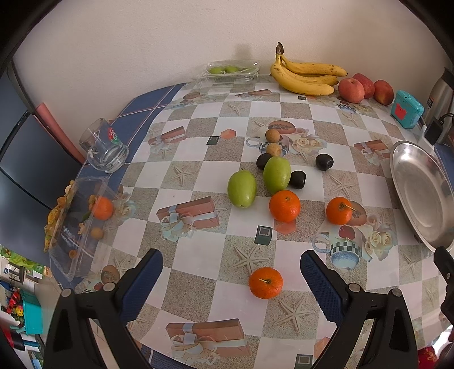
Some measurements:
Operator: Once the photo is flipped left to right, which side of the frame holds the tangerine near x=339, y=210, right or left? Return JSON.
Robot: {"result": "left"}
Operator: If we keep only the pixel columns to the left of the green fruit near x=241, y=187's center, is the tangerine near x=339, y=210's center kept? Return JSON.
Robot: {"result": "no"}
